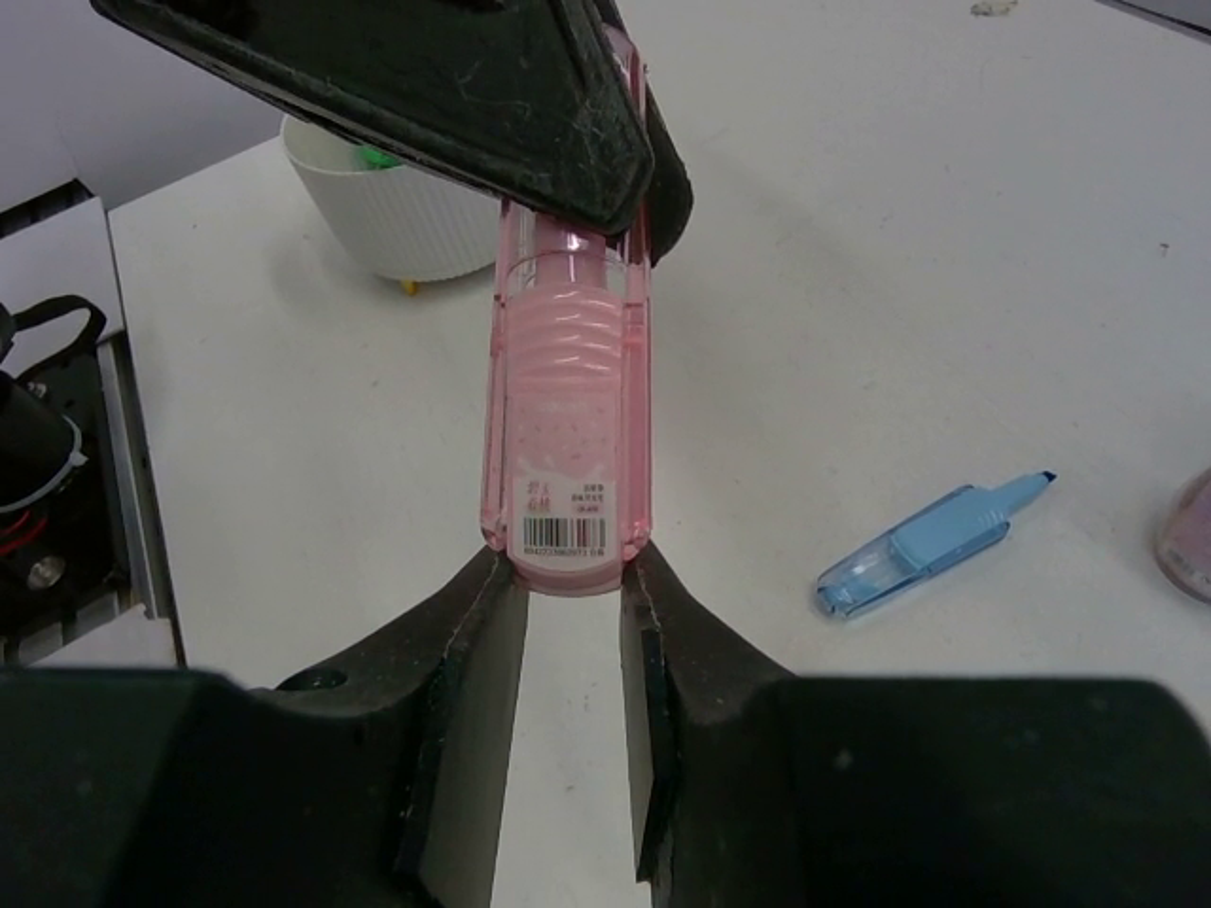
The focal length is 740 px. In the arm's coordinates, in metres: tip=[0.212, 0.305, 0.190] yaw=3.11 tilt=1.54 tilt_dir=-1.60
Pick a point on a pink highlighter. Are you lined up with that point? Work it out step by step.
Pink highlighter: pixel (564, 509)
Where the gripper would land if it went straight down: (574, 547)
Gap right in the image ≈ 0.004 m
Gap up in the image ≈ -0.011 m (measured parallel to the ground, though from here the point appears above the landing spot)
Image right, in the arm's axes = (cos(yaw), sin(yaw)) = (cos(3.11), sin(3.11)) = (-1.000, 0.032)
Image up, in the arm's axes = (-sin(yaw), cos(yaw)) = (-0.032, -1.000)
Move = gap right · image right + gap up · image up = 0.004 · (-1.000, 0.032) + (-0.011) · (-0.032, -1.000) = (-0.004, 0.011) m
Target = tip + move = (0.212, 0.305) + (-0.004, 0.011) = (0.208, 0.316) m
Distance to move = √((-0.004)² + 0.011²) = 0.012 m
Lined up (within 0.02 m)? 0.012 < 0.02, so yes
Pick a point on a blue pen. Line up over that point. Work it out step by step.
Blue pen: pixel (965, 521)
Where the gripper would land if it went straight down: (574, 547)
Gap right in the image ≈ 0.130 m
Gap up in the image ≈ 0.089 m
Image right, in the arm's axes = (cos(yaw), sin(yaw)) = (cos(3.11), sin(3.11)) = (-1.000, 0.032)
Image up, in the arm's axes = (-sin(yaw), cos(yaw)) = (-0.032, -1.000)
Move = gap right · image right + gap up · image up = 0.130 · (-1.000, 0.032) + 0.089 · (-0.032, -1.000) = (-0.133, -0.085) m
Target = tip + move = (0.212, 0.305) + (-0.133, -0.085) = (0.079, 0.220) m
Distance to move = √((-0.133)² + (-0.085)²) = 0.158 m
Lined up already (within 0.02 m)? 0.158 ≥ 0.02, so no
